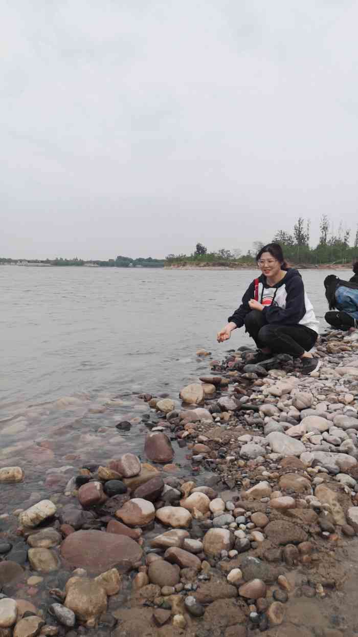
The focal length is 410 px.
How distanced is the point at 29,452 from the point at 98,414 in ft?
3.49

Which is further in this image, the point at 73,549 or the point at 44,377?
the point at 44,377

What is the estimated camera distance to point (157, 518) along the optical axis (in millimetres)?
2475

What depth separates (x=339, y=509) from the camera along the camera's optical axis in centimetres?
242

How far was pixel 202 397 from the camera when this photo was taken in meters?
4.75

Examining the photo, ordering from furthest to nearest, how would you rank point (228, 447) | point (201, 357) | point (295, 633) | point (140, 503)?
point (201, 357), point (228, 447), point (140, 503), point (295, 633)

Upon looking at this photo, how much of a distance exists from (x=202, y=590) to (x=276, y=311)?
4.54 metres

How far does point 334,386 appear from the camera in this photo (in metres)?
4.89

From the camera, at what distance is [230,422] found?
13.1 ft

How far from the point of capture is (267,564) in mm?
2021

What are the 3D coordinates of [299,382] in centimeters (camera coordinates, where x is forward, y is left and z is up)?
(516, -153, -82)

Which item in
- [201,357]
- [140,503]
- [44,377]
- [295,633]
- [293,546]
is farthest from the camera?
[201,357]

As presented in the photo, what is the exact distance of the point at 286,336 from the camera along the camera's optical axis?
6016mm

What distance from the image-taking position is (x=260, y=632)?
5.48 ft

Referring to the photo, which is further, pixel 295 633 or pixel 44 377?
pixel 44 377

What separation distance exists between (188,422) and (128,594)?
213 cm

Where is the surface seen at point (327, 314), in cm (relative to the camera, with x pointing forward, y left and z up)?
(1049, -382, 11)

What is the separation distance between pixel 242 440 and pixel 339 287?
695cm

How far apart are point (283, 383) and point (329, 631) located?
11.4 feet

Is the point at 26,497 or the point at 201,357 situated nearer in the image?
the point at 26,497

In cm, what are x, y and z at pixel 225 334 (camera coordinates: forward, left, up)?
(569, -65, -23)

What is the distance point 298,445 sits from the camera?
10.6ft

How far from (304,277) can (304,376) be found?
4881 cm
